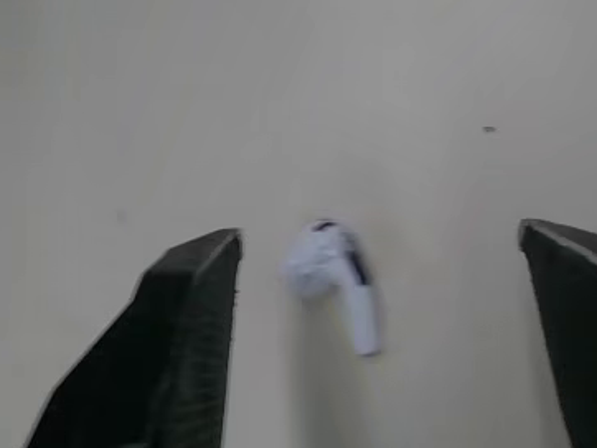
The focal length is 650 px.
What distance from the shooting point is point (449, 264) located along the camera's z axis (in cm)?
13.9

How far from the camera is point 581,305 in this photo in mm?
81

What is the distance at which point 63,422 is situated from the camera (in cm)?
6.6

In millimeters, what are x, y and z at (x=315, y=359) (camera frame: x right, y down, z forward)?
(4, 30, 144)

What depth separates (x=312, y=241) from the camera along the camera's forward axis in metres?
0.143

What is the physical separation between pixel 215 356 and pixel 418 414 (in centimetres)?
6.8

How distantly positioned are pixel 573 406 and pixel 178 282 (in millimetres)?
54

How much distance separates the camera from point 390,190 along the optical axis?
0.466 feet

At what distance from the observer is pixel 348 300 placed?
14.2 cm

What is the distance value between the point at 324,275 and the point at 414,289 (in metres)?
0.020

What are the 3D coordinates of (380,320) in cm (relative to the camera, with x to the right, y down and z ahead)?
(1.8, 2.1, 14.1)

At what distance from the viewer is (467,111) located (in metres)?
0.140

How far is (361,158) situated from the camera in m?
0.144

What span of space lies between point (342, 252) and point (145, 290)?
0.068 metres

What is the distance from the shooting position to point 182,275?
0.080 m

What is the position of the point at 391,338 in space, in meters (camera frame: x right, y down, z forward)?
(0.020, 0.025, 0.141)
